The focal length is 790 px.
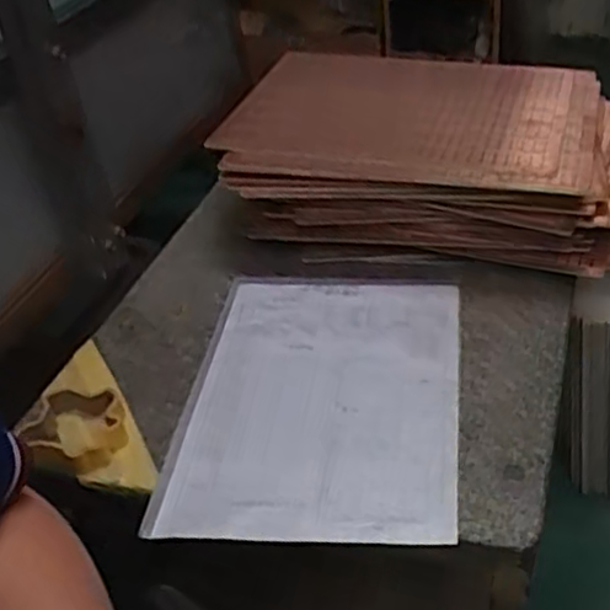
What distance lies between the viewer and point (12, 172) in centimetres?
65.4

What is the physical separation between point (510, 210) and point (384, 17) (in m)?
1.63

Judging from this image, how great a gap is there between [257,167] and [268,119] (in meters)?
0.10

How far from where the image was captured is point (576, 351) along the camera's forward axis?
40.13 inches

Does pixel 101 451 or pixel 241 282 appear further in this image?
pixel 241 282

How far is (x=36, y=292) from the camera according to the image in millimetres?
690

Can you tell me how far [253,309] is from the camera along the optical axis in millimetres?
746

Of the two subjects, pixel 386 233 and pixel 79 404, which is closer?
pixel 79 404

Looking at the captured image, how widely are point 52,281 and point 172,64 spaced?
28.1 centimetres

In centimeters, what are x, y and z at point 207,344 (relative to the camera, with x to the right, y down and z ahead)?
(-8.2, 3.7, 71.0)

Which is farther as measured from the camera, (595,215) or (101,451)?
(595,215)

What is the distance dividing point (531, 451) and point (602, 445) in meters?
0.60

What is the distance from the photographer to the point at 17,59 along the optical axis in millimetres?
624

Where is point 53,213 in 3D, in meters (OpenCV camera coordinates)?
(-0.199, -0.070, 0.688)

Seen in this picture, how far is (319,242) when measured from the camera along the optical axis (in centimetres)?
77.8

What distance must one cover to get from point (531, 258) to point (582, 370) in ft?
1.20

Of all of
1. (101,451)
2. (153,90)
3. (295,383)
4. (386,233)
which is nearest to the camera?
(101,451)

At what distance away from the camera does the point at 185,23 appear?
843mm

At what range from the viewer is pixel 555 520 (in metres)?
1.17

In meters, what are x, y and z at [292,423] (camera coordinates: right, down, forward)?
(-0.008, 0.095, 0.625)

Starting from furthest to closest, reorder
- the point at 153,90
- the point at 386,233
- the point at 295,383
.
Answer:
1. the point at 153,90
2. the point at 386,233
3. the point at 295,383

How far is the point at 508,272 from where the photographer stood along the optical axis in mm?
744

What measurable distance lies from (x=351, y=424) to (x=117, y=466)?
0.581 feet
